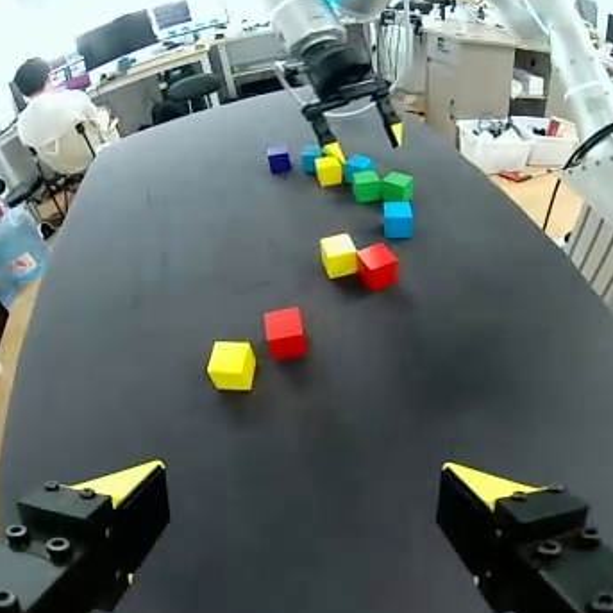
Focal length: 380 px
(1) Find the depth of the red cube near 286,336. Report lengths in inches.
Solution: 12
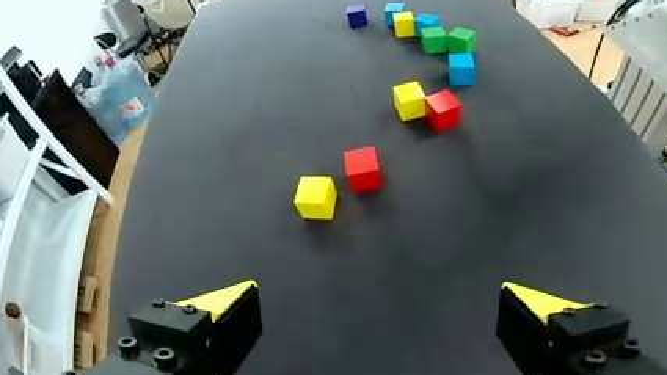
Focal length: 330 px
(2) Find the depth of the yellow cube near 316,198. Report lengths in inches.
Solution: 12
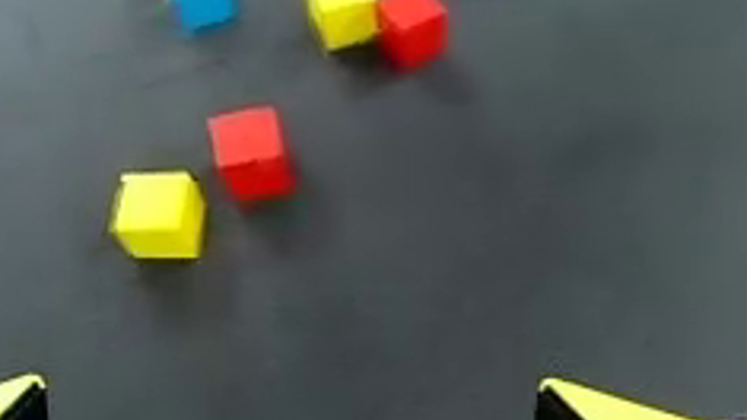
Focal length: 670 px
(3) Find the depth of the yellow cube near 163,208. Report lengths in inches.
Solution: 12
